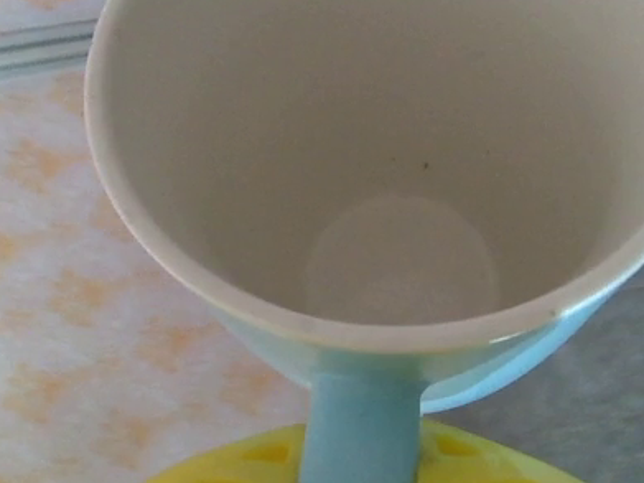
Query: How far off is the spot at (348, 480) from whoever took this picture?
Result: 74 millimetres.
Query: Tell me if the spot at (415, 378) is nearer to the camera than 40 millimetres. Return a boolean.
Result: False
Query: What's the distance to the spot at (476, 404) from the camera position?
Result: 583 millimetres.
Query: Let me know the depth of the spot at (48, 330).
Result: 635 millimetres.
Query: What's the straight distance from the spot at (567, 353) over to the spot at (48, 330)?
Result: 472 millimetres.
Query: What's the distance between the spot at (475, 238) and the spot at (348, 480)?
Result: 84 millimetres.
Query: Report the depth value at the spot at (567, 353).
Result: 451 millimetres.
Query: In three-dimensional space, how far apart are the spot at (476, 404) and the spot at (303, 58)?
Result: 513 millimetres.
